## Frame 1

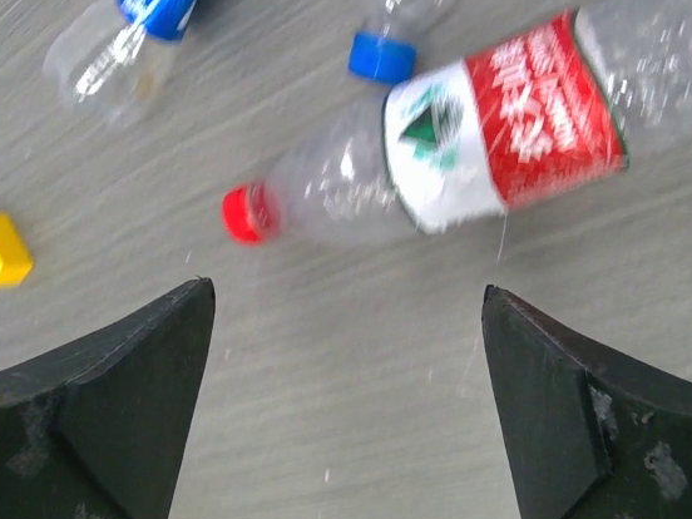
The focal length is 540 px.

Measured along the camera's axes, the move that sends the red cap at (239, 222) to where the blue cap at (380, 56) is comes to 70 mm right, 74 mm up and 33 mm back.
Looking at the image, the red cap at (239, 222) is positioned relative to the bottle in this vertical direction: down.
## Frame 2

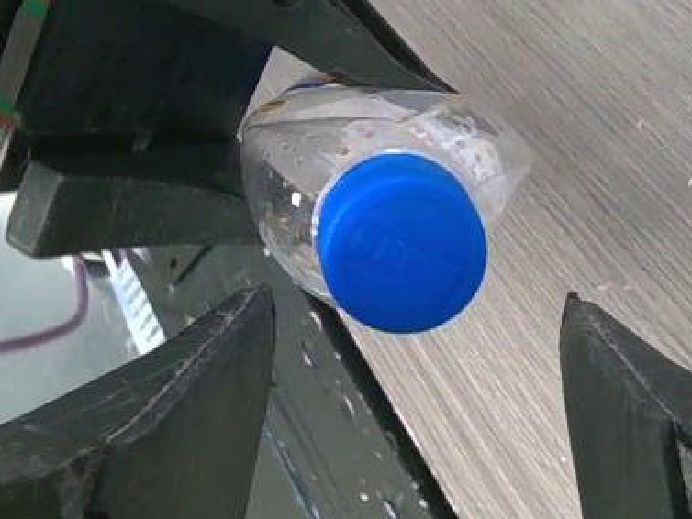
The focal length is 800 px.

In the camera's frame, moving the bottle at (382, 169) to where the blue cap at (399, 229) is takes 3 mm right, 11 mm down and 2 mm back.
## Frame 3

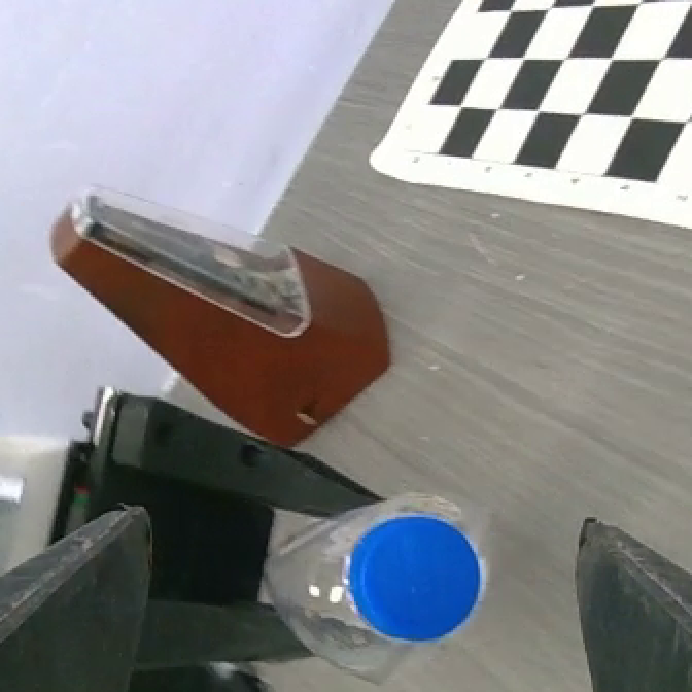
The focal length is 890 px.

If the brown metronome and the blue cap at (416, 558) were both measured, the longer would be the brown metronome.
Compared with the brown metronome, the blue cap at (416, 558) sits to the right in the photo.
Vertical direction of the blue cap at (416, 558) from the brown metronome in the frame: down
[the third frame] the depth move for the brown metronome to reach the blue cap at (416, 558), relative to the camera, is closer
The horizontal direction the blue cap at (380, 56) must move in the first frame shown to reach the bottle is right.
